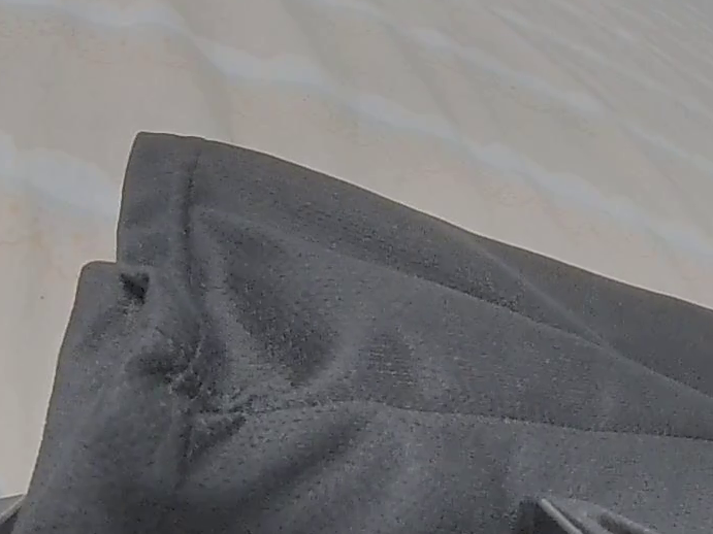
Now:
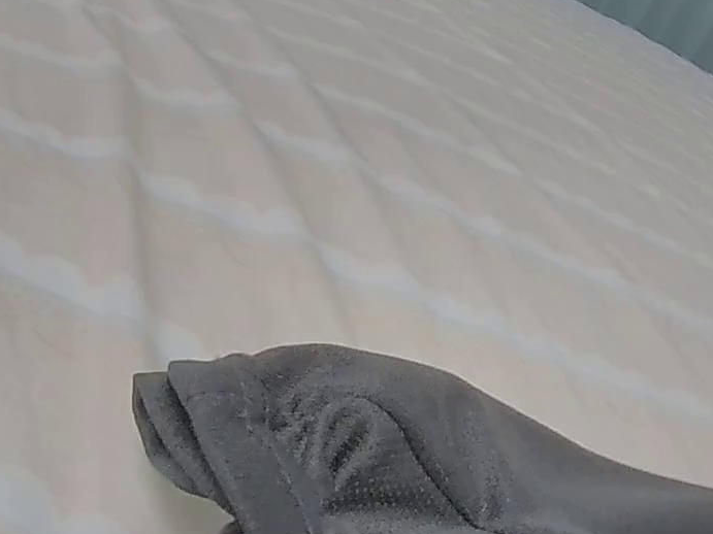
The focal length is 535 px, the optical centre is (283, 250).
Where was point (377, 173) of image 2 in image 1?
out of view
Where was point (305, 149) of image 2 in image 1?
out of view
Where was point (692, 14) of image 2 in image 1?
out of view
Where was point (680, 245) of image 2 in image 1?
[664, 87]
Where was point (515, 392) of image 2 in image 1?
[469, 205]
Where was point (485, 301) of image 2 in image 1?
[425, 105]
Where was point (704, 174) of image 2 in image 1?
[682, 34]
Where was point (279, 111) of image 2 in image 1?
out of view
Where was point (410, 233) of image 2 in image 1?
[325, 34]
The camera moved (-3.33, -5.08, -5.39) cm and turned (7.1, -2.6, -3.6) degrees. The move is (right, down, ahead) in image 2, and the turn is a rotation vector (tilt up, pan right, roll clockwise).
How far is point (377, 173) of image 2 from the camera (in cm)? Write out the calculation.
In image 1: out of view, so can't triangulate
Depth ≈ 29.7 cm
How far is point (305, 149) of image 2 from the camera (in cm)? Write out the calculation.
In image 1: out of view, so can't triangulate
Depth ≈ 29.2 cm
